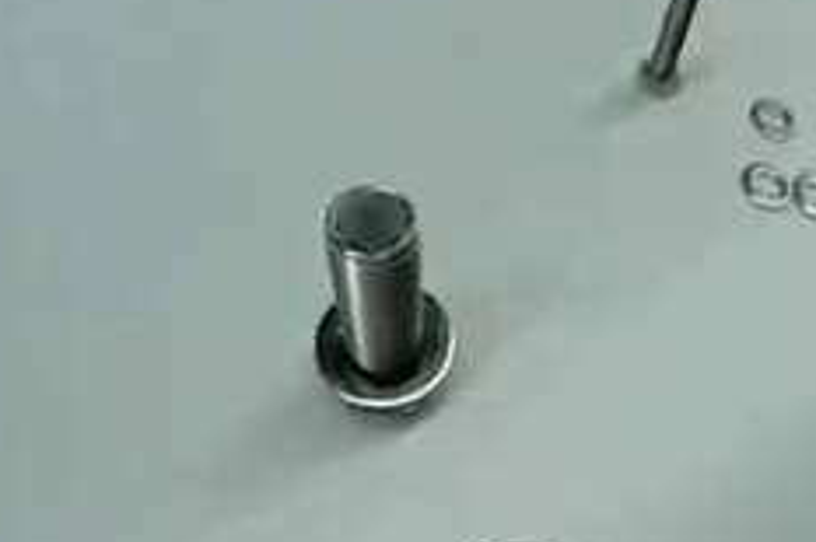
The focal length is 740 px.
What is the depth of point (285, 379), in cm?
20.0
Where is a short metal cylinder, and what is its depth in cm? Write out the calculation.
Location: (376, 253)
Opposite edges: (333, 287), (420, 279)
Size in the image = √((420 − 333)² + (287 − 279)²) = 87 px
True size ≈ 1.8 cm
Depth = focal length × true size / size in the image = 740 × 1.8 / 87 = 15.3 cm
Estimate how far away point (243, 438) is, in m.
0.192
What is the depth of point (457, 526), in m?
0.183
